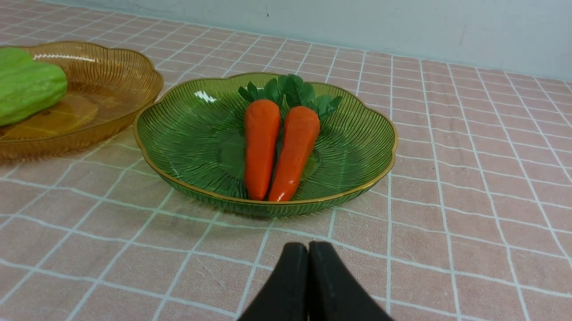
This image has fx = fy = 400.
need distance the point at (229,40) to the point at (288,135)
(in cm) Around 37.7 centimeters.
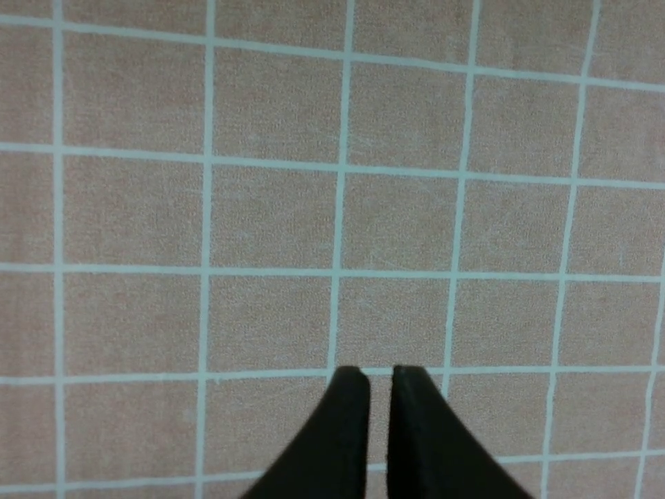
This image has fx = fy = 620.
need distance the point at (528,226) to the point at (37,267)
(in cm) Around 18.7 centimeters.
